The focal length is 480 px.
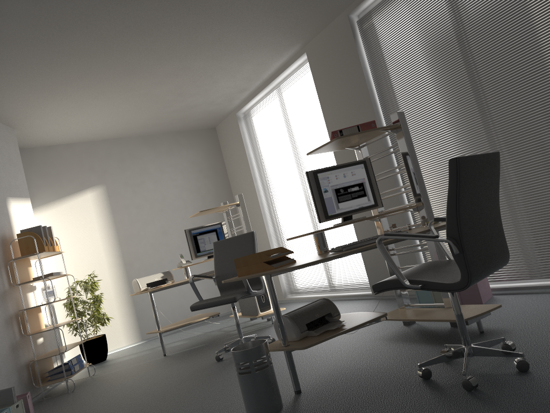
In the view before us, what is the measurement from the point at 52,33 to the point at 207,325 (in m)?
4.29

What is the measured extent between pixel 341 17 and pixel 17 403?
180 inches

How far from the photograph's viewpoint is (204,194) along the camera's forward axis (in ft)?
25.0

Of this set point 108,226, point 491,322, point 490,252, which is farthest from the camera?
point 108,226

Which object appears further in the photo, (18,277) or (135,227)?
(135,227)

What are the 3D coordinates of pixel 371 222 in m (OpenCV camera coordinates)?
(1.04, 0.18, 5.11)

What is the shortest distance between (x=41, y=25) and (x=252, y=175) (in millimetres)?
3874

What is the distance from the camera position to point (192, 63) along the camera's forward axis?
5.17m

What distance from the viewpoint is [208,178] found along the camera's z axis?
7.71m

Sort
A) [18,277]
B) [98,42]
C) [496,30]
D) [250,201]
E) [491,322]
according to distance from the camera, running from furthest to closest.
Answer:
1. [250,201]
2. [18,277]
3. [98,42]
4. [496,30]
5. [491,322]

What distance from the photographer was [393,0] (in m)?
4.40

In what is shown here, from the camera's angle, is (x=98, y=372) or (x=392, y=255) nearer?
(x=392, y=255)

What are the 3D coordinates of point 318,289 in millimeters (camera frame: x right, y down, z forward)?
(596, 1129, 6480)

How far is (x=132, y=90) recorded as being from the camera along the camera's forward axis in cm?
549

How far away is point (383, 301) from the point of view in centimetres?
498

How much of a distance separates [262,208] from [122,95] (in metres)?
2.63

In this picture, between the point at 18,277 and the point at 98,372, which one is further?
the point at 98,372

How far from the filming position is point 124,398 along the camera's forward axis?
3749mm

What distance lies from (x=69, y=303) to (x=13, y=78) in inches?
109

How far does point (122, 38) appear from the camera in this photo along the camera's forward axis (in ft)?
14.0

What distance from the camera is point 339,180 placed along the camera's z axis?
3394 mm

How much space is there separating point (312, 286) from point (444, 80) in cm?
333

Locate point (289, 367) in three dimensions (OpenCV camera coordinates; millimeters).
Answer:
(86, 936, 2779)
